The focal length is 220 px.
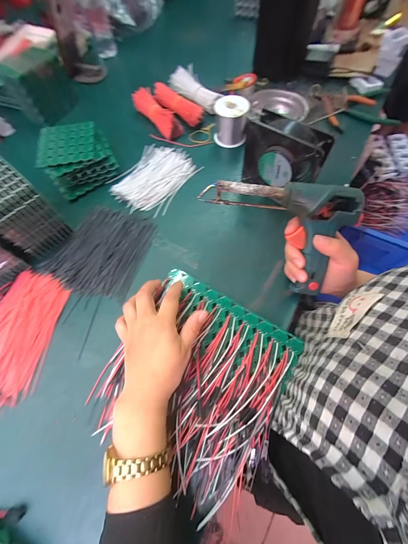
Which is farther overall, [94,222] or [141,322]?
[94,222]

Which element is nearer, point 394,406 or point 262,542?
point 394,406

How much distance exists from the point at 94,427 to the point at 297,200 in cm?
36.7

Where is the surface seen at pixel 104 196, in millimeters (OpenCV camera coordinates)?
(-191, -144, 431)

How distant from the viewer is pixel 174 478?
25.4cm

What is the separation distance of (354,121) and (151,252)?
1.706ft

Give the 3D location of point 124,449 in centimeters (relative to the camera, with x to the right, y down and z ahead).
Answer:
(-7.3, 16.1, 20.4)

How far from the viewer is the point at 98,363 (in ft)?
1.00

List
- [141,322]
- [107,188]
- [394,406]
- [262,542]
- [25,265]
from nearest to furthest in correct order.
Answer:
[394,406]
[141,322]
[25,265]
[107,188]
[262,542]

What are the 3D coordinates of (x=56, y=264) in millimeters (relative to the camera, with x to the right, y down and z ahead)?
(-240, -12, 365)

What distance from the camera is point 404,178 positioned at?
849mm

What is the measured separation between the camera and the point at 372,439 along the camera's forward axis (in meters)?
0.14

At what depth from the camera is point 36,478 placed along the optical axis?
0.26 meters

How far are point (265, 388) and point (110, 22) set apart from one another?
1.05 m

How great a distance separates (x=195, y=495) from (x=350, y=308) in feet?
0.86

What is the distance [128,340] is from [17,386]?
17.2cm

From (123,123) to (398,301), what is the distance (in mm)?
610

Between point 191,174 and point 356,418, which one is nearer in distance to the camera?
point 356,418

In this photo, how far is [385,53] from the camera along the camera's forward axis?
517mm

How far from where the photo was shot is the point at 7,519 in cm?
24.1

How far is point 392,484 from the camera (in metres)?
0.12

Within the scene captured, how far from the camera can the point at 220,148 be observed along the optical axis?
0.49 metres

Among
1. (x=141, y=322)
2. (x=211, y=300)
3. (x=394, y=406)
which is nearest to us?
(x=394, y=406)
